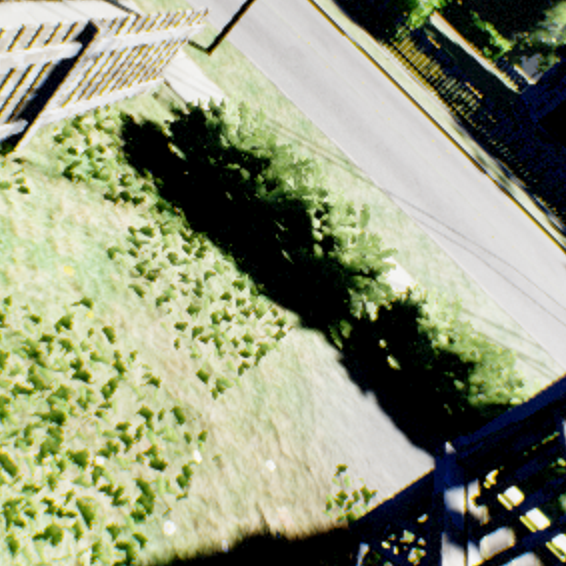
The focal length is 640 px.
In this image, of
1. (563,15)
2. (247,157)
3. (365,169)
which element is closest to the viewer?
(247,157)

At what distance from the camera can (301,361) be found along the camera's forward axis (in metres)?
6.03

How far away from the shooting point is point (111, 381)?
14.2ft

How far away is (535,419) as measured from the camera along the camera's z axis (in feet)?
14.1

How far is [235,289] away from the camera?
5986mm

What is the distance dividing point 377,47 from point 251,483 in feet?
59.5

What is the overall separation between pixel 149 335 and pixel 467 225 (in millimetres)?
9927

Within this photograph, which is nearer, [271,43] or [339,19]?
[271,43]

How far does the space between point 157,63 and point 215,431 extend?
385 cm

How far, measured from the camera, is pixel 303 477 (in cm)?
510

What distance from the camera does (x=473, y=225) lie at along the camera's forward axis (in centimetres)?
1372

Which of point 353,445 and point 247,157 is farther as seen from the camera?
point 247,157

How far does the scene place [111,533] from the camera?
3735 millimetres

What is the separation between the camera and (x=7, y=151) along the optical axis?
194 inches

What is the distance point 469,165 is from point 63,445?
639 inches

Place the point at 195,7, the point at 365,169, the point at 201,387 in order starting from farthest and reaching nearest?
the point at 365,169, the point at 195,7, the point at 201,387

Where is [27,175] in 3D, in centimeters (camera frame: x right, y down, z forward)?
(-202, -87, 498)

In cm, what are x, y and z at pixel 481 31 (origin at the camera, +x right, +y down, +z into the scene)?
(1883, -2402, 5792)

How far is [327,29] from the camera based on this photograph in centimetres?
1693

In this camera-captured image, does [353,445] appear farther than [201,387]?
Yes

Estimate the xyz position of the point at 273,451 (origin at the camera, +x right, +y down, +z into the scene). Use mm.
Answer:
(-72, 1224, 5044)

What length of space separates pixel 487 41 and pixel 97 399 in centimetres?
6247

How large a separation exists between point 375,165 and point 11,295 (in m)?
8.61
